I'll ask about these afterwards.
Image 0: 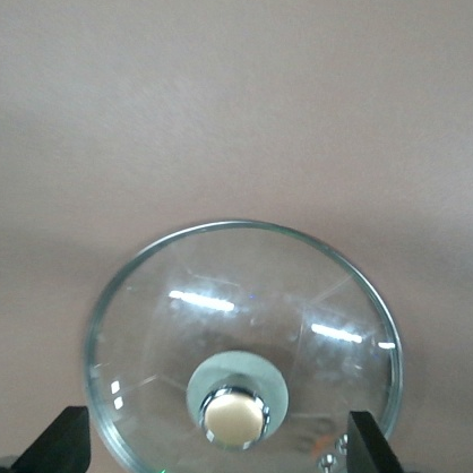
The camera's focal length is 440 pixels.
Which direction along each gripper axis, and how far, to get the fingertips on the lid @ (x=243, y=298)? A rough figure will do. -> 1 cm to the right, 3 cm up and 16 cm forward
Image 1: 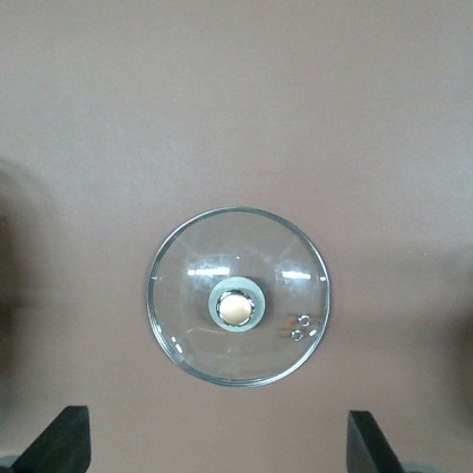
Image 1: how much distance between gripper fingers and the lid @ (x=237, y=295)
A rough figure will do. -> ~36 cm
